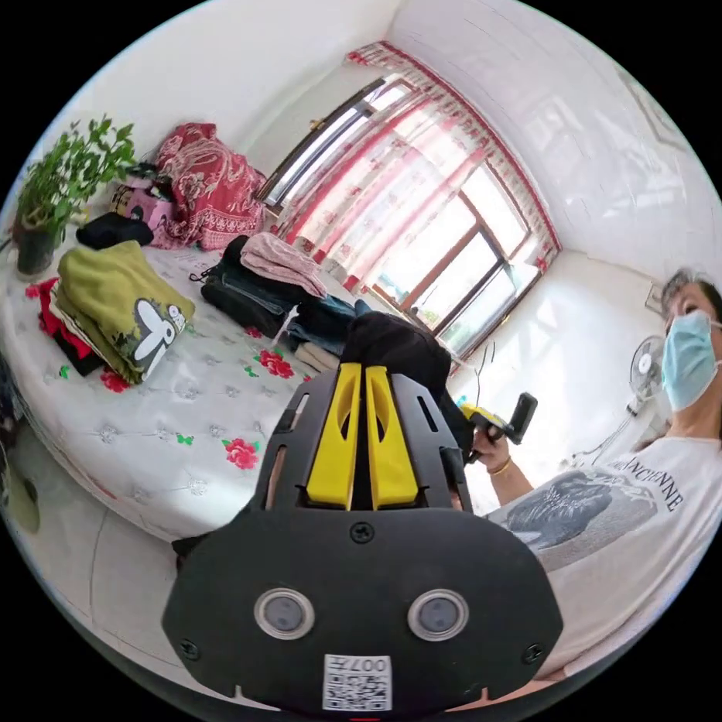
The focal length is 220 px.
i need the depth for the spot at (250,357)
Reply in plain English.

The spot at (250,357) sits 27.0 inches from the camera.

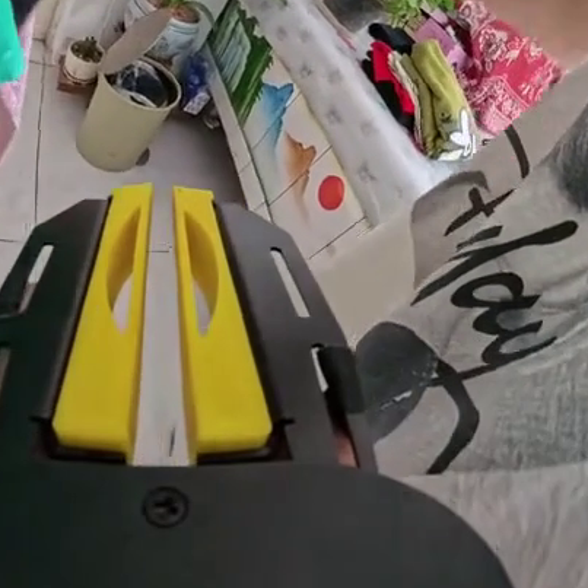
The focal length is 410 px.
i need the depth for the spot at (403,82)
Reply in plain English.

The spot at (403,82) sits 37.8 inches from the camera.

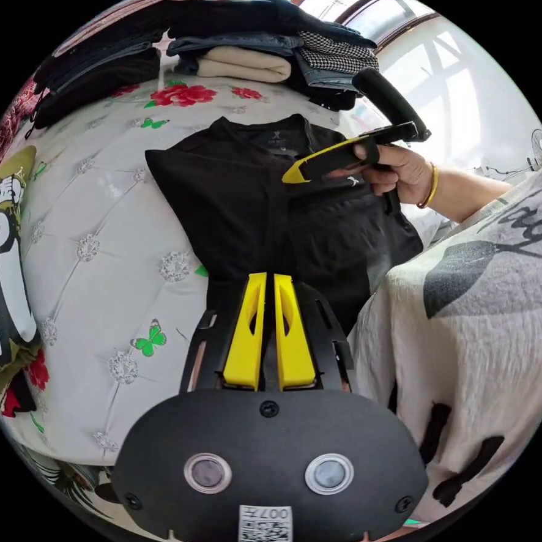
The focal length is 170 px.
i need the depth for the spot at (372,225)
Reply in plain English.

The spot at (372,225) sits 11.7 inches from the camera.

